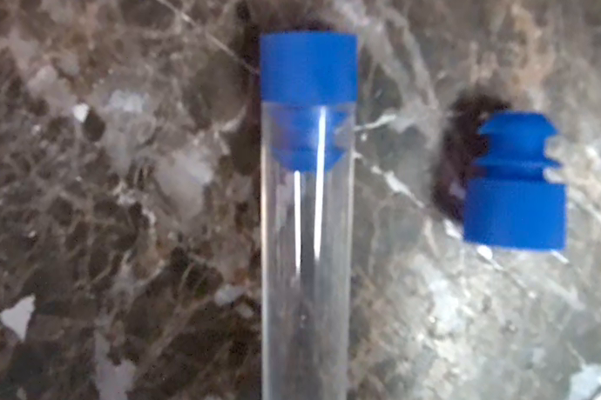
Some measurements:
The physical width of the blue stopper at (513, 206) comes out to 1.3 centimeters.
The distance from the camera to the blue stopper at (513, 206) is 9.0 centimeters.
